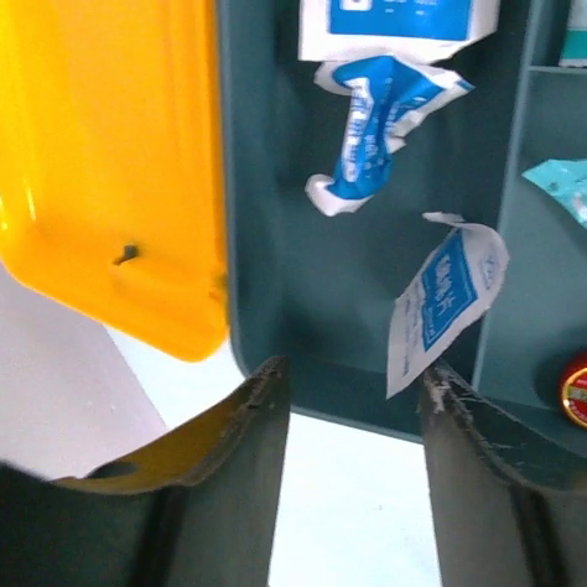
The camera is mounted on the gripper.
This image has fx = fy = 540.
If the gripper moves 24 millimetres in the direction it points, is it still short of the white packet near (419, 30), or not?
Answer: Yes
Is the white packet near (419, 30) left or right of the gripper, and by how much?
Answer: Right by 0.7 inches
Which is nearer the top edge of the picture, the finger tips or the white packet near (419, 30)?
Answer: The white packet near (419, 30)
